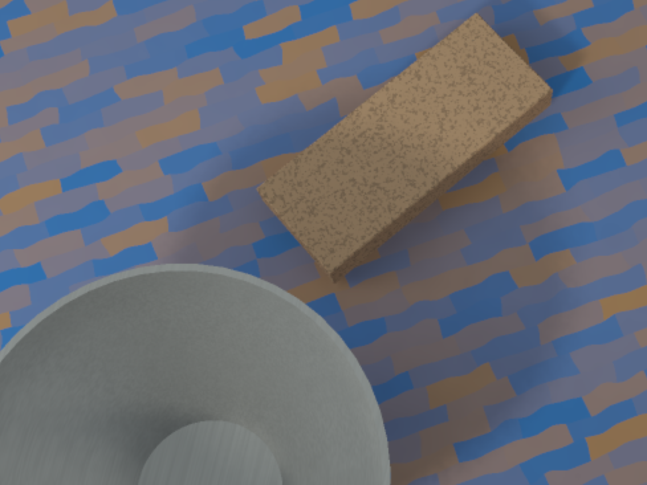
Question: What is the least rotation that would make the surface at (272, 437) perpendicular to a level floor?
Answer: around 40°

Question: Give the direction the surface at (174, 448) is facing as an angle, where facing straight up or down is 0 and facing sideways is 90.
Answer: around 0°

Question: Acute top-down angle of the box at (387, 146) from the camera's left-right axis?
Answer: around 39°

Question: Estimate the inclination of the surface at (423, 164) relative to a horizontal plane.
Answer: around 0°

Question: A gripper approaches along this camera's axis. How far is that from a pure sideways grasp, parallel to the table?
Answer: around 72°

